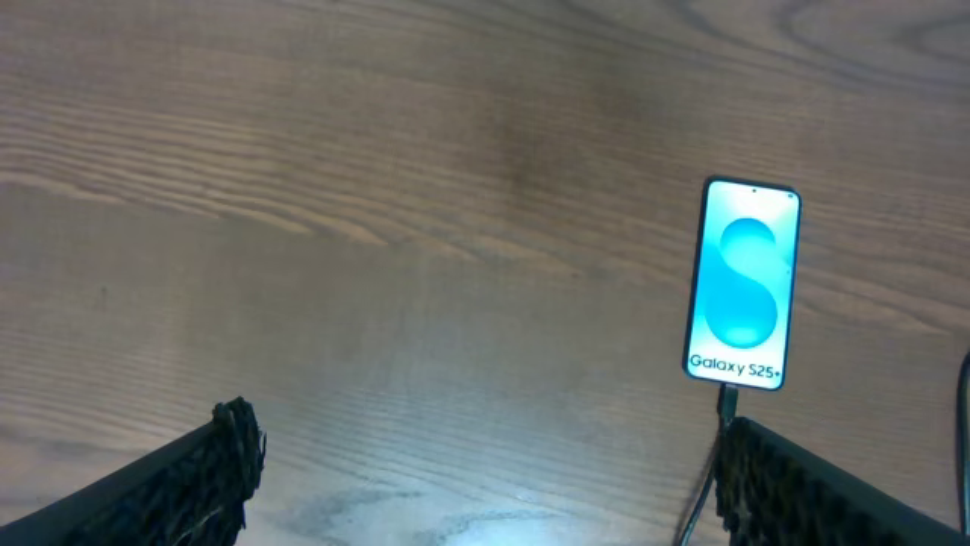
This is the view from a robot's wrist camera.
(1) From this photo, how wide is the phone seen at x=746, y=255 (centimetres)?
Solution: The real-world width of the phone seen at x=746, y=255 is close to 7.6 centimetres.
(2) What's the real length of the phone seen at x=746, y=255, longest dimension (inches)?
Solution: At its longest, the phone seen at x=746, y=255 measures roughly 6.2 inches.
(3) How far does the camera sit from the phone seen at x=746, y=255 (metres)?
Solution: The distance from the camera to the phone seen at x=746, y=255 is 0.380 metres.
